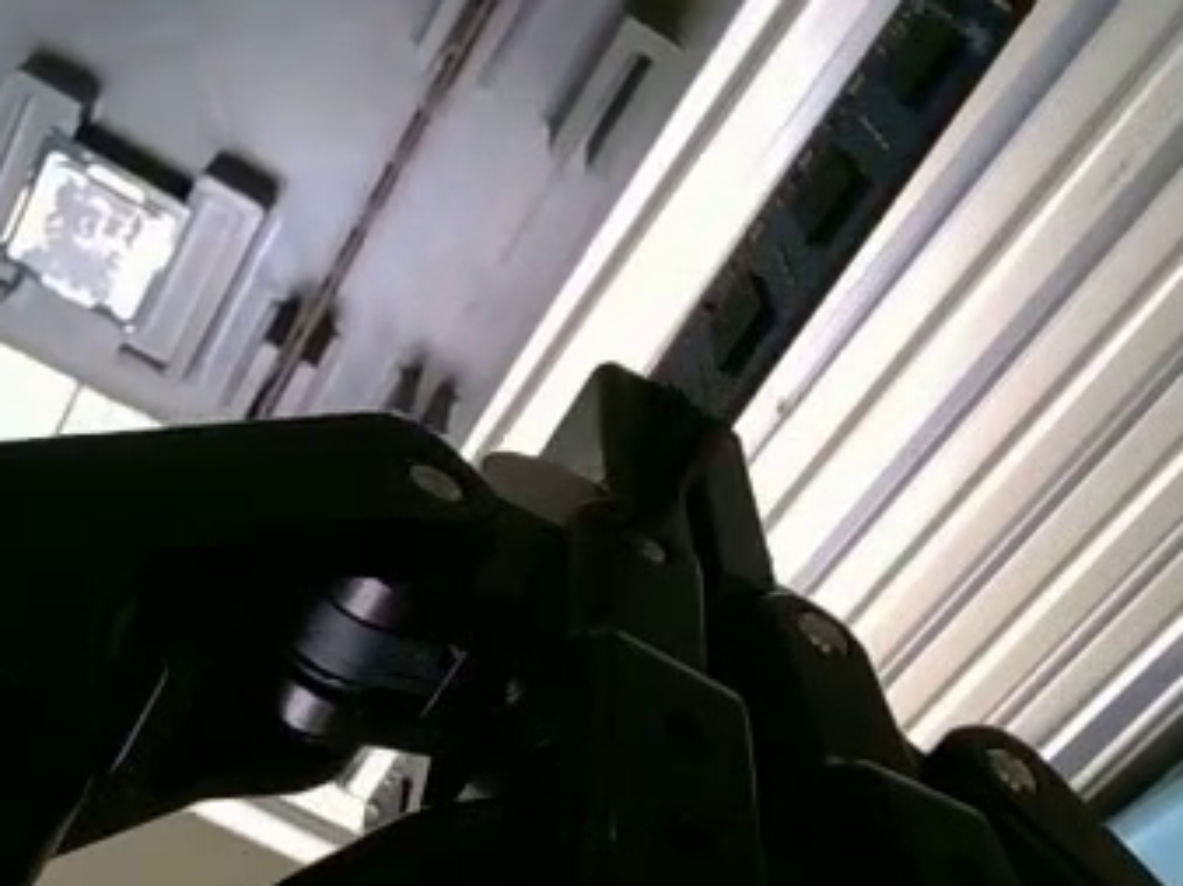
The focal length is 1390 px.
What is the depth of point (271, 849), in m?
0.457
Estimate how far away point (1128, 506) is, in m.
0.387
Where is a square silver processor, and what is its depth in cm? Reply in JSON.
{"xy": [92, 236], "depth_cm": 33.3}
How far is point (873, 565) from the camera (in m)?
0.397
